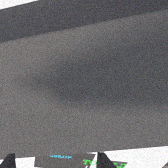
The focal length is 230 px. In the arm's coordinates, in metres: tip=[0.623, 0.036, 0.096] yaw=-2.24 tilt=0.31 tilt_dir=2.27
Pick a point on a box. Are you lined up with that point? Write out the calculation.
Box: at (64, 74)
Spot straight below the gripper: (60, 92)
Gap right in the picture ≈ 0.003 m
Gap up in the picture ≈ 0.019 m
Picture right, in the arm's axes = (cos(yaw), sin(yaw)) = (cos(-2.24), sin(-2.24)) = (-0.620, -0.784)
Picture up, in the arm's axes = (-sin(yaw), cos(yaw)) = (0.784, -0.620)
Move = gap right × picture right + gap up × picture up = 0.003 × (-0.620, -0.784) + 0.019 × (0.784, -0.620) = (0.013, -0.014) m
Target = tip + move = (0.623, 0.036) + (0.013, -0.014) = (0.636, 0.022) m
Distance to move = √(0.013² + (-0.014)²) = 0.019 m
Lined up (within 0.02 m)? 0.019 < 0.02, so yes
